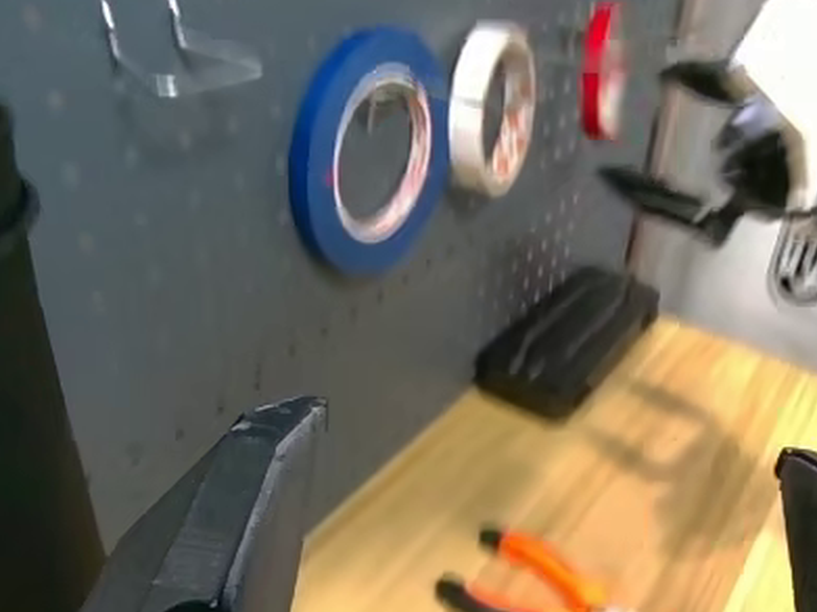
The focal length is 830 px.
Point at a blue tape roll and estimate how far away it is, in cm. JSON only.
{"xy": [395, 51], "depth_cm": 39.3}
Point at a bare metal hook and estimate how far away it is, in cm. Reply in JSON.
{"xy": [220, 63], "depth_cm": 32.1}
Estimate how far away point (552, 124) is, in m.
0.580
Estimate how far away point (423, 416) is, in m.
0.542
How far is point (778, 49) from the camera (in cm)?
46.4
